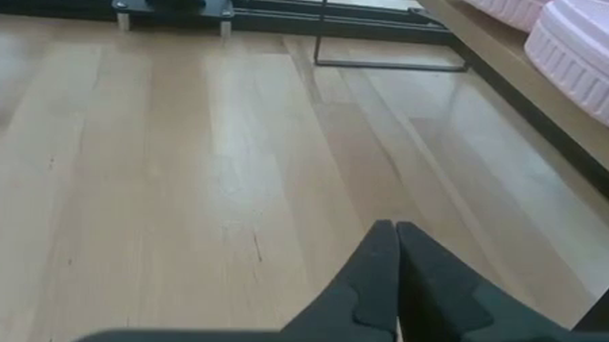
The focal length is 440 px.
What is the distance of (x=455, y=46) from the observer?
0.606m

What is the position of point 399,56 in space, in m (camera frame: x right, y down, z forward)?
(0.124, -0.148, 0.562)

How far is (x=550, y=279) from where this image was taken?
0.287 metres

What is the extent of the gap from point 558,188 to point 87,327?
37.1cm

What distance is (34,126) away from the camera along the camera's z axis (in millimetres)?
345

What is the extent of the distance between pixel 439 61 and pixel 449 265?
0.536m

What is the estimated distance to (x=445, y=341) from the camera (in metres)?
0.063

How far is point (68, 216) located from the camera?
0.920 ft

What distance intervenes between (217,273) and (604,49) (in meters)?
0.219

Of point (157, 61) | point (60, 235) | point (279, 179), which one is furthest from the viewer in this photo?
point (157, 61)

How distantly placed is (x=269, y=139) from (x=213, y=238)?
11.8 centimetres

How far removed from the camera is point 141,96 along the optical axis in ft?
1.306

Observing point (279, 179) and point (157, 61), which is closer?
point (279, 179)

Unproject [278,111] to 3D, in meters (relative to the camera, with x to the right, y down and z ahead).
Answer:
(-0.023, -0.054, 0.410)

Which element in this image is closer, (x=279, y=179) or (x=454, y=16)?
(x=454, y=16)

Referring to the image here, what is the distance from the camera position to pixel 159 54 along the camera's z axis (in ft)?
1.525

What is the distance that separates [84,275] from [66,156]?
0.364ft

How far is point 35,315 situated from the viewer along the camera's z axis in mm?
227

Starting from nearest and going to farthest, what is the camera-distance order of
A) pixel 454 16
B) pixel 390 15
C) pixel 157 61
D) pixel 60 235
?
1. pixel 454 16
2. pixel 60 235
3. pixel 157 61
4. pixel 390 15

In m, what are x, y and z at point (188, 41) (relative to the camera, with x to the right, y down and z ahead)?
(-0.126, -0.143, 0.502)

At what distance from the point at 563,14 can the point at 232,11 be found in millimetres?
419

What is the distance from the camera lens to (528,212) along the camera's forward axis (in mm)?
342

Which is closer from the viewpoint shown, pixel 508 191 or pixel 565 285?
pixel 565 285
